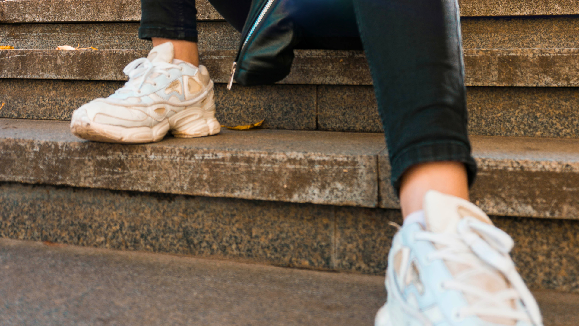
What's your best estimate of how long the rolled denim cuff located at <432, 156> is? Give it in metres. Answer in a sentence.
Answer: A ruler laid along the rolled denim cuff located at <432, 156> would read about 0.094 m.
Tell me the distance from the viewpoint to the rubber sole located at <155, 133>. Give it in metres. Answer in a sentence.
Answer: The distance between the lens and the rubber sole located at <155, 133> is 0.888 m.
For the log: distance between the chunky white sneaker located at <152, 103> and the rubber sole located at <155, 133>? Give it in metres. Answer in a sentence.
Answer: In the real scene, the chunky white sneaker located at <152, 103> and the rubber sole located at <155, 133> are separated by 0.053 m, point to point.
